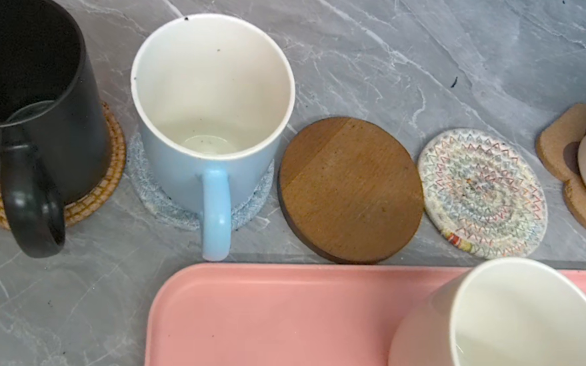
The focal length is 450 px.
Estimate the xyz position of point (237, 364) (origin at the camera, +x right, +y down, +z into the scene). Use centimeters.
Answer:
(-3.5, 10.3, 27.2)

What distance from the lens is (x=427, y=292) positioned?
12.52 inches

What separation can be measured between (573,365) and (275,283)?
16.4 centimetres

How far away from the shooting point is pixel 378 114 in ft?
1.240

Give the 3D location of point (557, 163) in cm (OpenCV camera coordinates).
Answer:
(21.8, -1.6, 38.8)

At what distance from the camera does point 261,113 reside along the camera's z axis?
27.1 cm

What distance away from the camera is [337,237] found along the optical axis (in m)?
0.312

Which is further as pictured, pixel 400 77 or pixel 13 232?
pixel 400 77

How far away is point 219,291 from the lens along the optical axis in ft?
0.941

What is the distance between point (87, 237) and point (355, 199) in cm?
18.5

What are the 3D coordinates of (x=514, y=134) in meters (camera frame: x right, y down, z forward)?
(0.189, -0.040, 0.401)

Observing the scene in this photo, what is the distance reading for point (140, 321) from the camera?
273mm

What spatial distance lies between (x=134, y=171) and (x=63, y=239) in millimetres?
67

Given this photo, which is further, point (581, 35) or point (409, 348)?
point (581, 35)

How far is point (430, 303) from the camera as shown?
0.776 feet

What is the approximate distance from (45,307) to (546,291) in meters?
0.278

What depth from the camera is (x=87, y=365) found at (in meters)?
0.257

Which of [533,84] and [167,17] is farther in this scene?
[533,84]

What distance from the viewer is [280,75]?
9.56 inches

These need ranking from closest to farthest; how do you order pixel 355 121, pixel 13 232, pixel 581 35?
pixel 13 232 → pixel 355 121 → pixel 581 35

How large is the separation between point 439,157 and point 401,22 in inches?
5.50

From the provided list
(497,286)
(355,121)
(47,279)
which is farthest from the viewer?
(355,121)

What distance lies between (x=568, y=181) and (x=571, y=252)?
0.188 feet
